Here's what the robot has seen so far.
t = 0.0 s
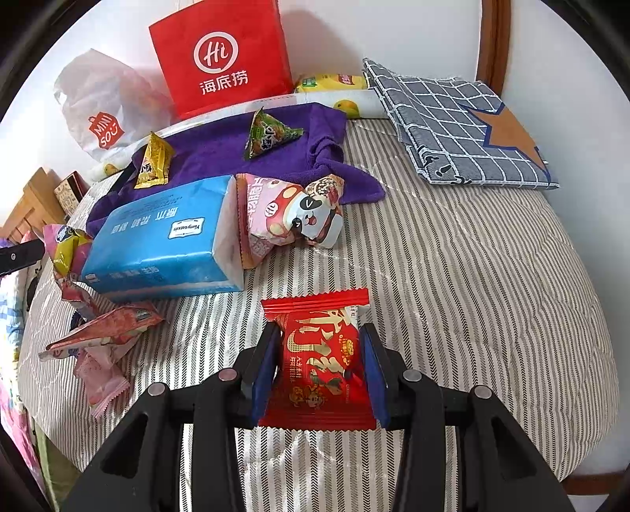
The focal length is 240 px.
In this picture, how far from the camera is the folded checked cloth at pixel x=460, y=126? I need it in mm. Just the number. 270
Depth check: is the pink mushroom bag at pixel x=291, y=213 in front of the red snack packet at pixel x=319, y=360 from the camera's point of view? No
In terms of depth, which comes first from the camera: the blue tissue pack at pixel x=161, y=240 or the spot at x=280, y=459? spot at x=280, y=459
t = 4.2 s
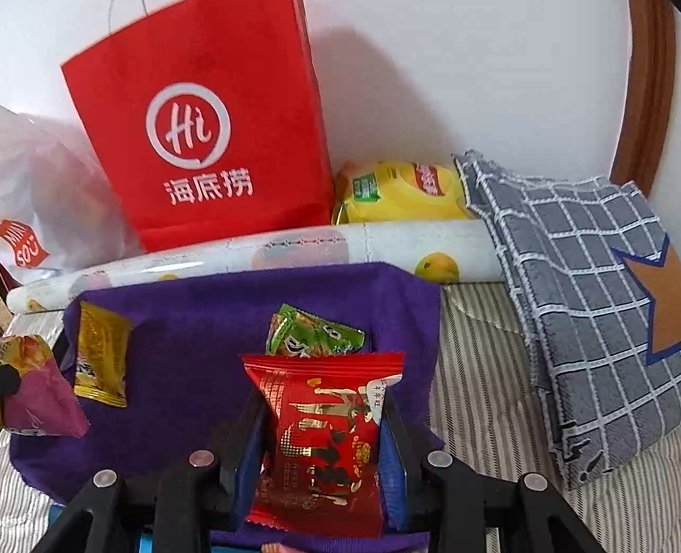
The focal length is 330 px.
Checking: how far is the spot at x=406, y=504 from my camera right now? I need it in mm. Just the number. 60
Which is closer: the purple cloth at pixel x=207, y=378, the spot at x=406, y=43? purple cloth at pixel x=207, y=378
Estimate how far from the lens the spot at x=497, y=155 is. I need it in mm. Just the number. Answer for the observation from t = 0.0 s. 236
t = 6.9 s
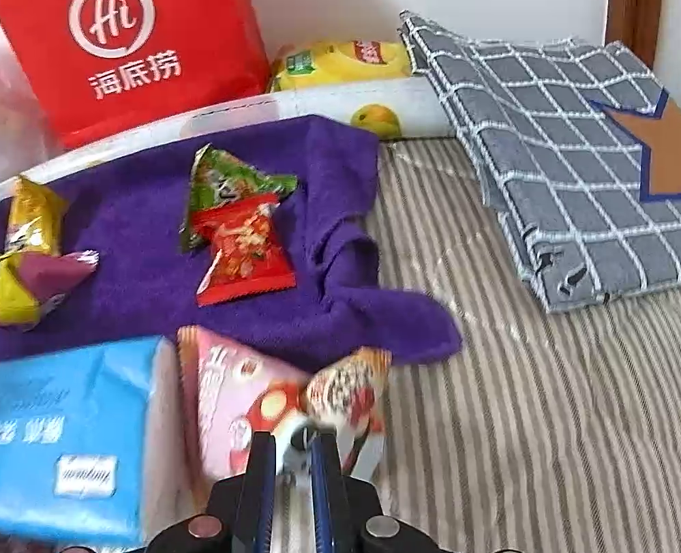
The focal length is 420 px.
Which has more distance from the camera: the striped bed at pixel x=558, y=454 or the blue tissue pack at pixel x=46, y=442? striped bed
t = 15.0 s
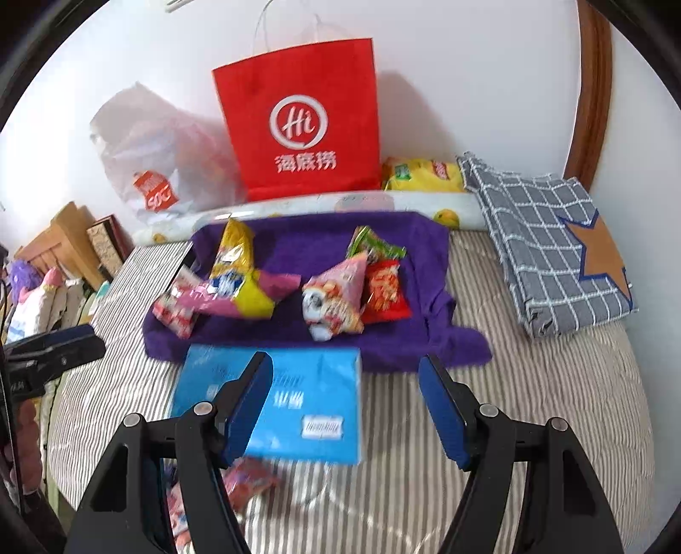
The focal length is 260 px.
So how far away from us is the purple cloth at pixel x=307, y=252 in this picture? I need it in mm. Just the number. 353
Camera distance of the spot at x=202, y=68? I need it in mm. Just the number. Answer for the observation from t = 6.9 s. 336
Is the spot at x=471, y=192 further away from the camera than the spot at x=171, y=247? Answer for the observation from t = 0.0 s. Yes
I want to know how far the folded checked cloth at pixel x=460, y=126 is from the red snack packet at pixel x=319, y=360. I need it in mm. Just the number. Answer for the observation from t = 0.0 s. 368
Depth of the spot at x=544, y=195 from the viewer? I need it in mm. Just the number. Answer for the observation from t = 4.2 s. 292
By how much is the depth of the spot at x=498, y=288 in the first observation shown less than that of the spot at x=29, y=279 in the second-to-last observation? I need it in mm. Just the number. 55
